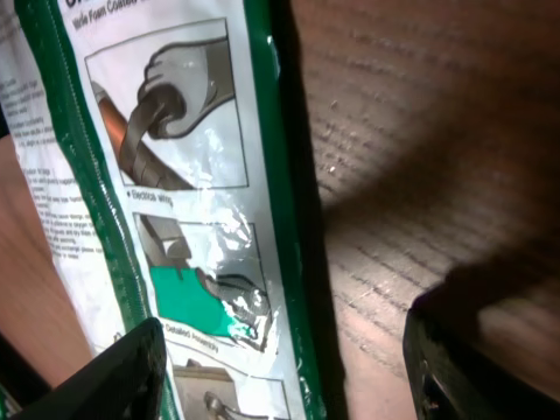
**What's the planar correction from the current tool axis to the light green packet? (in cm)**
3.6 cm to the left; 6.1 cm up

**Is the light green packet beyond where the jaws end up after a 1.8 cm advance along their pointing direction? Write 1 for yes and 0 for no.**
1

